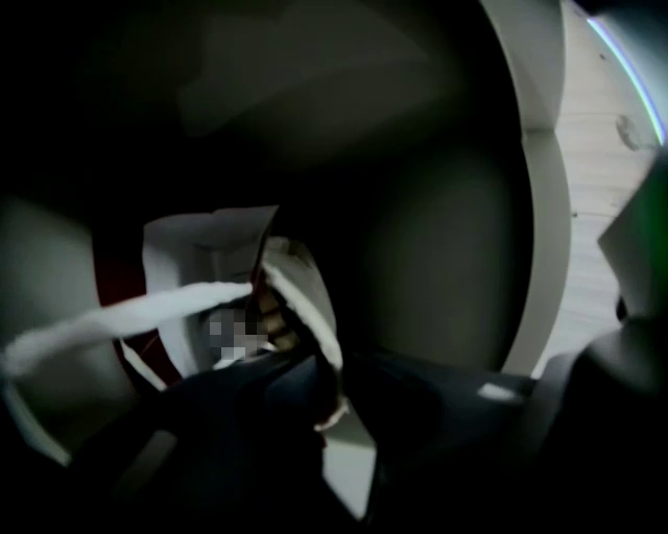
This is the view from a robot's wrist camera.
Q1. Depth of the surface at (282, 360) from the viewer? Tell me briefly.
A1. Around 0.072 m.

Q2. The surface at (283, 377) — depth? Tell me briefly.
A2. Approximately 0.060 m.

Q3. how far the surface at (282, 360) from the surface at (269, 383)
Tell me briefly.
A3. 0.020 m or so.

Q4. what is distance of the surface at (270, 377) to the camera
Tell me briefly.
A4. It's 0.055 m away.

Q5. What's the camera's distance to the surface at (439, 372)? Tell me briefly.
A5. Approximately 0.051 m.

Q6. Need depth of the surface at (284, 379) from the camera. Tell me briefly.
A6. The depth is 0.060 m.

